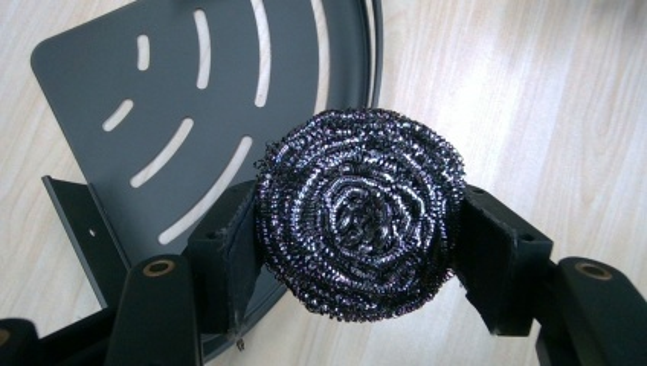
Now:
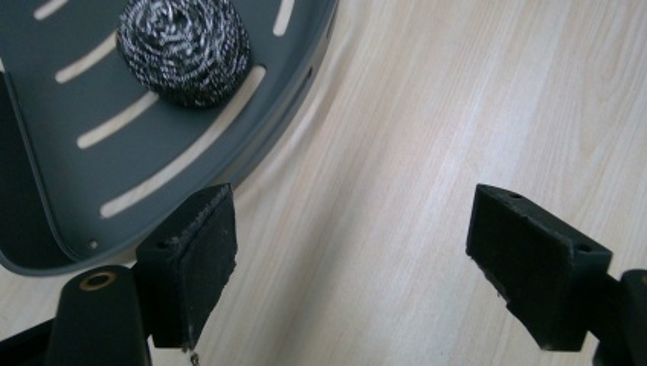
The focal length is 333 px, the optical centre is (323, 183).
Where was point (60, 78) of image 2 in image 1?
[135, 183]
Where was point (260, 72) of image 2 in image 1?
hidden
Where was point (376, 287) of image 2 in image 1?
[420, 336]
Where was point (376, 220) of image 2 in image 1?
hidden
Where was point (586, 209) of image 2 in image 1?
[588, 252]
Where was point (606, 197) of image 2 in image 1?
[605, 240]
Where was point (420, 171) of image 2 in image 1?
hidden
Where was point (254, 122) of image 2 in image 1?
hidden
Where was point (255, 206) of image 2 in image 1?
hidden
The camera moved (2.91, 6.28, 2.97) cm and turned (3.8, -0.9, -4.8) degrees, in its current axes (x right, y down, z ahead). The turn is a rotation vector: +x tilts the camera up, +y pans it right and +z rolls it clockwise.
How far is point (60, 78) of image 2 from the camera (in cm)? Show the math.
Match in image 1: (135, 183)
Lens distortion: small
With the camera's turn undone = (135, 183) rotated by (-3.8, 0.9, 4.8) degrees = (141, 190)
Shift in y = 190 - 78 = 112 px
Pixels from centre = 190 - 183 = 7 px
Depth = (focal length × move down - pixels from centre × move ahead) / shift = (333 × 6.28 - 7 × 2.97) / 112 = (2091.24 - 20.79) / 112 = 2070.45 / 112 = 18.5 cm
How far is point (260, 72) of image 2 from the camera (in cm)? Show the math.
Match in image 1: hidden, so can't triangulate
Estimated depth ≈ 19.0 cm
